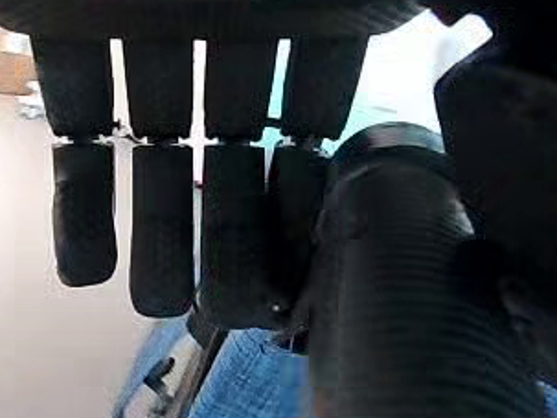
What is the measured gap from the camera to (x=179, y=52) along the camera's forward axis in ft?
0.336

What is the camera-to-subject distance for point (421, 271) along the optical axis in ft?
0.209

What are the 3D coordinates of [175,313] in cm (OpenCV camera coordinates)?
(-2.3, 2.3, 11.9)

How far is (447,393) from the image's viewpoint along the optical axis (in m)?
0.057

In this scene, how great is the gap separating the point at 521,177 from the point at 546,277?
0.011m

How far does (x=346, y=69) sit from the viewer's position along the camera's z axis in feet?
0.334

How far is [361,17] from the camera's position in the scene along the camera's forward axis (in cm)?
7.7

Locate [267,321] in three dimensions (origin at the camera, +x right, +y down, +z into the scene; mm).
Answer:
(-2, 22, 107)

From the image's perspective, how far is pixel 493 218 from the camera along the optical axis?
2.66 inches

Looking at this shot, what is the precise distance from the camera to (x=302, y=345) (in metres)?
0.118

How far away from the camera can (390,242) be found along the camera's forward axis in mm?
68

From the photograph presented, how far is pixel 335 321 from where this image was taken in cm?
6.2

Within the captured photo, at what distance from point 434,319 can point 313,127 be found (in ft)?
0.203

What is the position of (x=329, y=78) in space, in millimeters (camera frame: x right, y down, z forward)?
(9, -24, 104)
